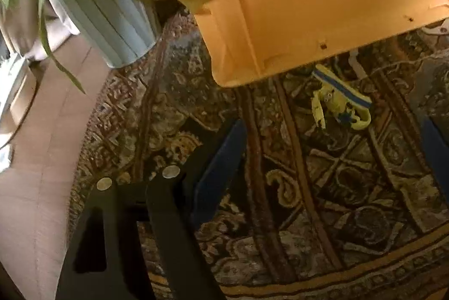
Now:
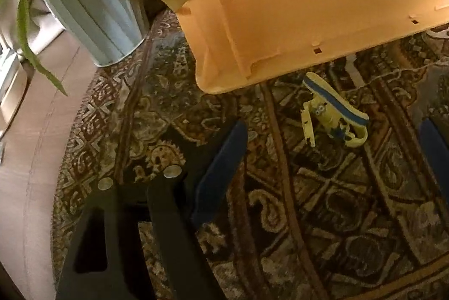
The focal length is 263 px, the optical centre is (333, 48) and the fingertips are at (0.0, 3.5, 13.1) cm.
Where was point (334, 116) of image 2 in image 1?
[341, 102]
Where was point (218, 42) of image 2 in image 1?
[235, 39]
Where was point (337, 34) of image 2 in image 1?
[341, 32]
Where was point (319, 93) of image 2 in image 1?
[327, 82]
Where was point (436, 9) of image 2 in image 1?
[430, 8]
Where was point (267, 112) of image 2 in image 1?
[279, 102]
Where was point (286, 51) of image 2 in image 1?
[295, 48]
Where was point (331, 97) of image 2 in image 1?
[338, 85]
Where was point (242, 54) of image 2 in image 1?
[257, 50]
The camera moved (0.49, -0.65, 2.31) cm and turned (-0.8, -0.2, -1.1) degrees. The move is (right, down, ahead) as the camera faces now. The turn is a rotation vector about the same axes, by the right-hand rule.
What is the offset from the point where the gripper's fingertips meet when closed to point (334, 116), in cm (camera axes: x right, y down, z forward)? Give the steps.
In image 1: (341, 102)
Lens distortion: small
Without the rotation = (341, 102) rotated by (0.8, 0.2, 1.1) degrees = (341, 98)
Parallax in y = 98 - 116 = -18 px
Pixels from centre = 98 - 48 = 50 px
Depth = (focal length * move down - pixels from centre * move ahead) / parallax = (263 * (-0.65) - 50 * 2.31) / (-18) = (-170.95 - 115.5) / (-18) = -286.45 / (-18) = 15.9 cm
Right of the camera = (x - centre x) * depth / focal length = (334 - 333) * 15.9 / 263 = 0.1 cm
Down from the camera = (y - centre y) * depth / focal length = (116 - 48) * 15.9 / 263 = 4.1 cm
From the fingertips = (right, down, depth) - fingertips = (0.1, 4.1, 15.9) - (0.0, 3.5, 13.1) = (0.1, 0.6, 2.8) cm
Would closing now pinch that exact spot? no
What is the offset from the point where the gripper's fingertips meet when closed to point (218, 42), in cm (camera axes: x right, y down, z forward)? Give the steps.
In image 1: (235, 39)
Lens distortion: too large to triangulate
Estimated depth ~ 17.0 cm
Right of the camera ~ -8.0 cm
Down from the camera ~ -0.4 cm
From the fingertips = (right, down, depth) - fingertips = (-8.0, -0.4, 17.0) - (0.0, 3.5, 13.1) = (-8.0, -3.9, 3.9) cm
Would closing now pinch that exact spot? no
